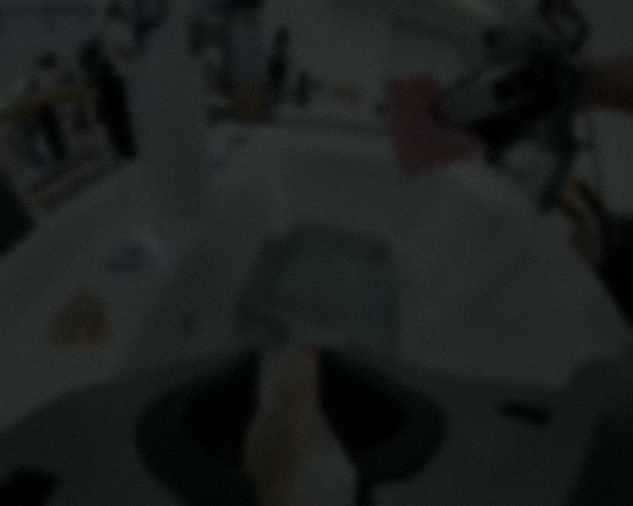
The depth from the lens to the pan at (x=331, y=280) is 0.289 meters.
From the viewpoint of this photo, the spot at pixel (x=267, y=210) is 0.277 meters away.
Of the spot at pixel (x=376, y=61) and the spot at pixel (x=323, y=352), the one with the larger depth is the spot at pixel (x=376, y=61).
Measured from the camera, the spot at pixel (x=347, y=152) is 0.308 meters away.
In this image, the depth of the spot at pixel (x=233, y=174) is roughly 0.210 meters.
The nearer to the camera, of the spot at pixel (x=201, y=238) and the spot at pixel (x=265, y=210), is the spot at pixel (x=201, y=238).
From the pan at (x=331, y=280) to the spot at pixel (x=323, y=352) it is 0.186 meters.
